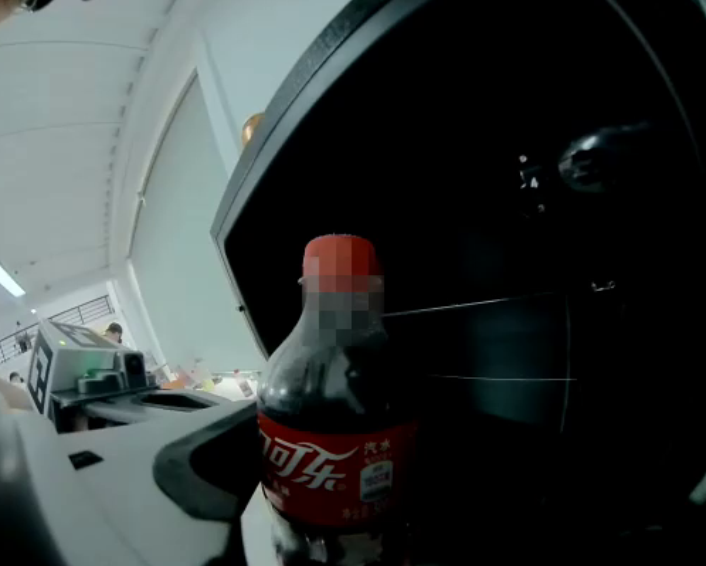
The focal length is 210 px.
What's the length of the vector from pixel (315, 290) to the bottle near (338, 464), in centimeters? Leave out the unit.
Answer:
5.9
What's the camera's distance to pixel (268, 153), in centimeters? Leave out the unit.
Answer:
12.9
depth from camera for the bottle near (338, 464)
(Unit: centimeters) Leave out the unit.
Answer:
5.3
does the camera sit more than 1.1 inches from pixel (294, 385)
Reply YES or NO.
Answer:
YES
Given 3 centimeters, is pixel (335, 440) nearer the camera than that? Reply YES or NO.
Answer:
NO
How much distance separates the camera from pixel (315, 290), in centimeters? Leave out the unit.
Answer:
7.6
